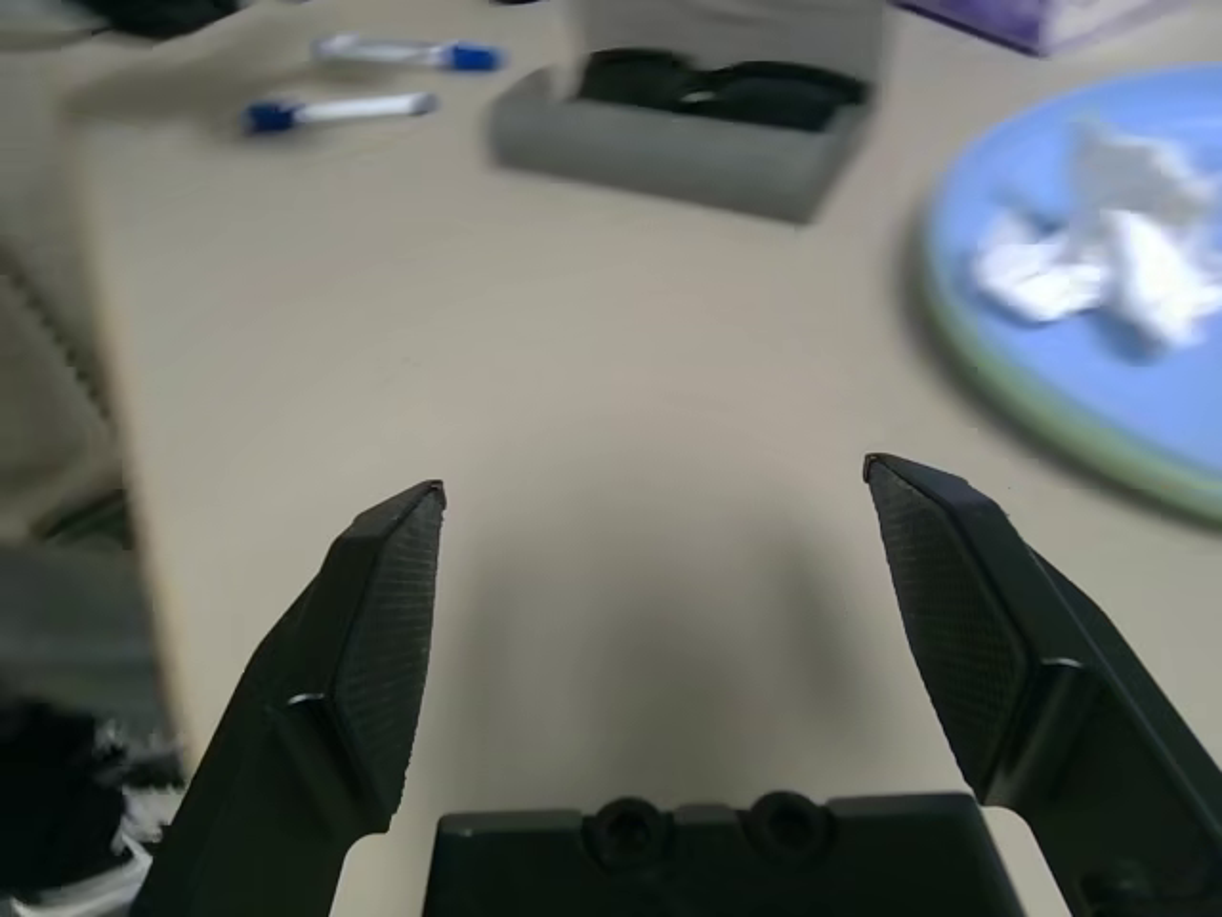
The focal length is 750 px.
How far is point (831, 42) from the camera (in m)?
0.320
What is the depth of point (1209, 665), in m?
0.167
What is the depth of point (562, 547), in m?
0.204
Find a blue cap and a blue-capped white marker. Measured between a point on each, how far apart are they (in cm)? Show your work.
Blue cap: at (464, 56), depth ≈ 40.8 cm
Blue-capped white marker: at (340, 48), depth ≈ 44.9 cm
Difference in the image plane ≈ 8.7 cm
Depth difference = 44.9 - 40.8 = 4.1 cm
Straight-line distance = √(difference in the image plane² + depth difference²) = √(8.7² + 4.1²) = 9.6 cm
